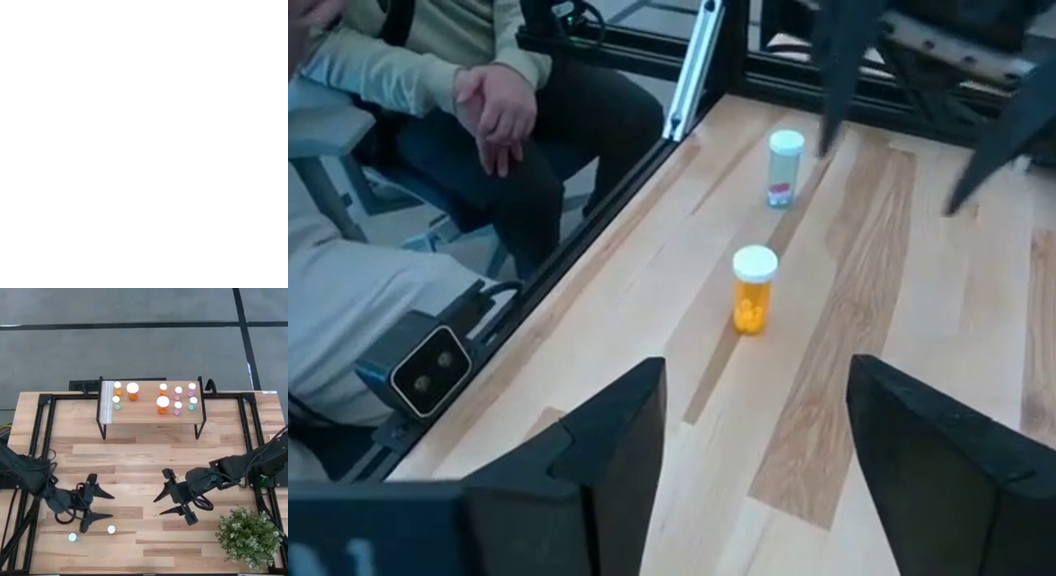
The seated person located at (x=466, y=113) sits 80.6 centimeters from the camera.
The 3D distance between the surface at (x=649, y=281) and the seated person located at (x=466, y=113) comes to 57.2 centimeters.
Compared with the surface at (x=517, y=359), the surface at (x=908, y=93) is farther from the lens by 14.0 centimeters.
Seen from the camera, of the surface at (x=401, y=384) and the surface at (x=649, y=281) the further one is the surface at (x=649, y=281).
